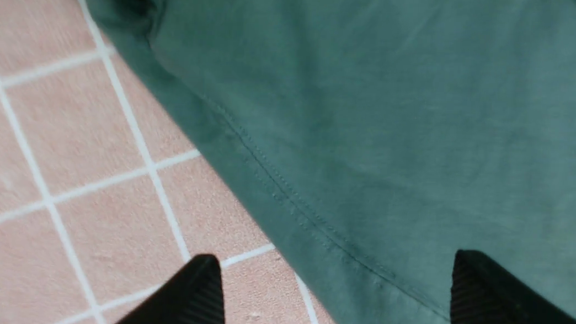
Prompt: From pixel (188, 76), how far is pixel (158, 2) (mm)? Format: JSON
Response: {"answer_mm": 30}

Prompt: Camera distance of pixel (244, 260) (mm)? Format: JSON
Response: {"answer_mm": 213}

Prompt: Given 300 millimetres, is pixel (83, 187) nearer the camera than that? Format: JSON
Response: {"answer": true}

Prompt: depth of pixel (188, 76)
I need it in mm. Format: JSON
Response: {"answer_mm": 191}

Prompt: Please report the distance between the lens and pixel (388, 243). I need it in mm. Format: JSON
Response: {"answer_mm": 215}

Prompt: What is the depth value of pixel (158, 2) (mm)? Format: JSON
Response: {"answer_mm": 191}

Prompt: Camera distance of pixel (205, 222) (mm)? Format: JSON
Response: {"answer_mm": 210}

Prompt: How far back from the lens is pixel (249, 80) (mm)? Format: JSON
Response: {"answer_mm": 197}

